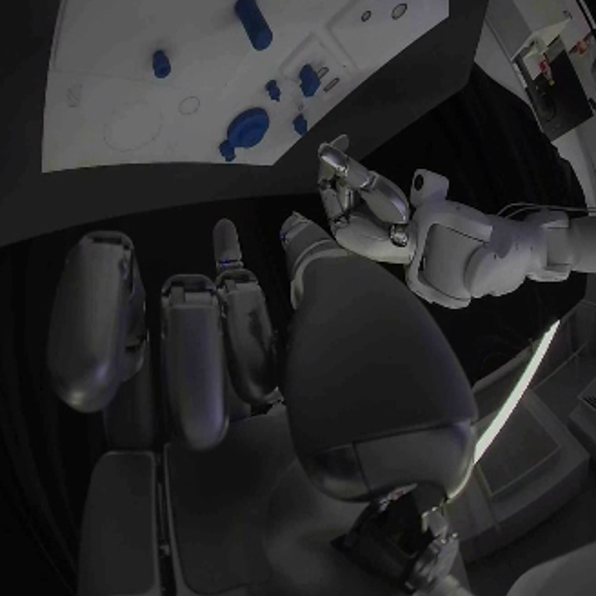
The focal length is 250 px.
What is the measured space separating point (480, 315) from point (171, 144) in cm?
128.0

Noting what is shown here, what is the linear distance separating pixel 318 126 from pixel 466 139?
1050 millimetres

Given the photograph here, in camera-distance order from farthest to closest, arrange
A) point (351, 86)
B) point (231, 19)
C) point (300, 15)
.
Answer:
point (351, 86) > point (300, 15) > point (231, 19)

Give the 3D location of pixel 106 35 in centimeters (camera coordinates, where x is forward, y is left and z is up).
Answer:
(8.7, 12.4, 13.3)

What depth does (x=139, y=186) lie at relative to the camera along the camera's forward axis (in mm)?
280

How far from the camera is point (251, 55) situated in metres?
0.19

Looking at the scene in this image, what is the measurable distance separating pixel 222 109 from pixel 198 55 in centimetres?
9.6

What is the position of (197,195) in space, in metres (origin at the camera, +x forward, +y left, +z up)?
(0.409, 0.187, 0.150)

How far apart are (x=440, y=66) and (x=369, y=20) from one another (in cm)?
30.1

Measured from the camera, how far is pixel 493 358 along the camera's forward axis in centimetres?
100.1

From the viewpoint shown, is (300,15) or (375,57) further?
(375,57)

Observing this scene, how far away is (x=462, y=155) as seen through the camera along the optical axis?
3.177ft

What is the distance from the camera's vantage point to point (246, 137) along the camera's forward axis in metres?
0.29

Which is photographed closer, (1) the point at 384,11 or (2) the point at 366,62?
(1) the point at 384,11

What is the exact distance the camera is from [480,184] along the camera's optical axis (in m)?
0.97

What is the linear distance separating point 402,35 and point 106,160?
39.7 centimetres

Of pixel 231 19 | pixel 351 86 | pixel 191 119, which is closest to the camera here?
pixel 231 19

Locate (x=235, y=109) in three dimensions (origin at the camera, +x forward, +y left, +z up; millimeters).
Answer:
(255, 76, 183)

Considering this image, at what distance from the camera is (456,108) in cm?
93.0

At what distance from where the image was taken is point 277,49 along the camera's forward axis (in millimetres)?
196

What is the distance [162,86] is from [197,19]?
0.07 meters

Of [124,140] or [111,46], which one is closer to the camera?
[111,46]

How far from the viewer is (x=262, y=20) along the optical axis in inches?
4.87
